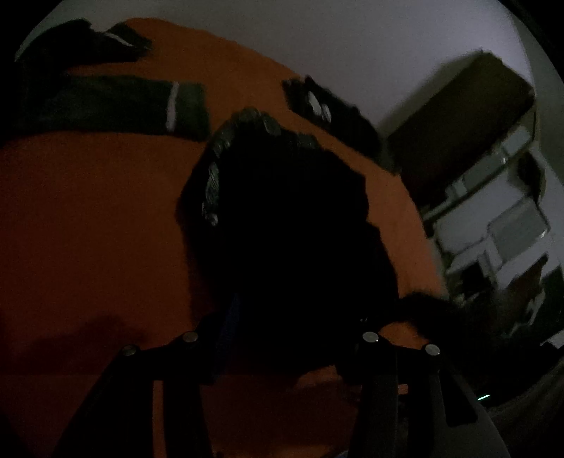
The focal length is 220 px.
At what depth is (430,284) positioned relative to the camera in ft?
2.02

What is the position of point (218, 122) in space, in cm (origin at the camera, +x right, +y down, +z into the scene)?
(-12.0, -22.5, 37.0)

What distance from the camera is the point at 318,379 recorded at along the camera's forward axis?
9.13 inches

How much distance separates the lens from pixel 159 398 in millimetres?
132

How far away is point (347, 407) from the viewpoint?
0.23 metres

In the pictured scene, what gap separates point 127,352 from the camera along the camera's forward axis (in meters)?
0.07

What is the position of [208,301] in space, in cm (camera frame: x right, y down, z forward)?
(-7.5, 6.7, 21.6)

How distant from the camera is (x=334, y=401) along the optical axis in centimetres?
22.6

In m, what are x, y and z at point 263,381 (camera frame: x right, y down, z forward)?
(-0.018, 0.156, 0.199)

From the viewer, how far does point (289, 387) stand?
21.0 centimetres

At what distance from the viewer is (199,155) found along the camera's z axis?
313mm

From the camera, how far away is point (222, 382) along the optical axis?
0.18 metres
